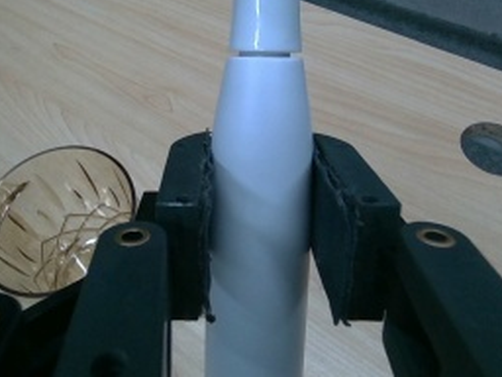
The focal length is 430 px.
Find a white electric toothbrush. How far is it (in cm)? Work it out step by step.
Pixel: (263, 140)
Edges: (212, 140), (310, 143)
Size in the image = sqrt((310 - 212)^2 + (143 - 140)^2) = 98 px
Physical size: about 2.1 cm
Distance = focal length * physical size / size in the image = 430 * 2.1 / 98 = 9.2 cm
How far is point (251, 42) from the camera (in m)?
0.086
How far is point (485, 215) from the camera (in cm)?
29.2
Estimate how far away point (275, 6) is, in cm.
8.5
